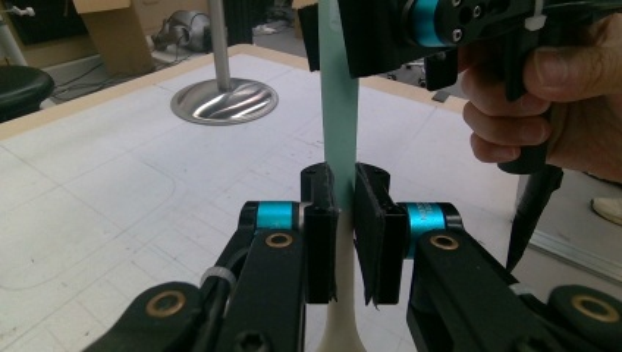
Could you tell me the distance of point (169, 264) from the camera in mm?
239

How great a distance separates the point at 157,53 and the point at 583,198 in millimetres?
2721

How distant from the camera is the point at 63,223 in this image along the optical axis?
0.266 m

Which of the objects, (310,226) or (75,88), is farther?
(75,88)

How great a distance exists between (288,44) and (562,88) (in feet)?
9.700

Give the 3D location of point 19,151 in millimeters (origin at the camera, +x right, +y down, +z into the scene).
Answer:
(-316, -26, 343)

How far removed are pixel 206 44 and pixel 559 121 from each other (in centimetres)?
261.3

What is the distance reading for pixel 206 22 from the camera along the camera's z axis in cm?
240.0

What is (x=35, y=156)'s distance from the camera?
1.109 ft

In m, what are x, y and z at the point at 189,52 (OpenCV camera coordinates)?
(-0.925, -0.947, 2.417)

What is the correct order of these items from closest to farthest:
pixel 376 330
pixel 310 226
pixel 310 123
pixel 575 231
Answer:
pixel 310 226, pixel 376 330, pixel 310 123, pixel 575 231

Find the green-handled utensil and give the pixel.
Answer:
(338, 110)

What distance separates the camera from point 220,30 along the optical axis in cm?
39.5

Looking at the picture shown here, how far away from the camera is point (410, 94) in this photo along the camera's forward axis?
1.696ft

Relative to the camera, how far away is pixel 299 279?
0.188ft

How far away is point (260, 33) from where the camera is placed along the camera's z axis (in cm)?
307.8

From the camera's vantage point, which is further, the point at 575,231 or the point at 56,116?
the point at 575,231

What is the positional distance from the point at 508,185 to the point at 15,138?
0.547 metres
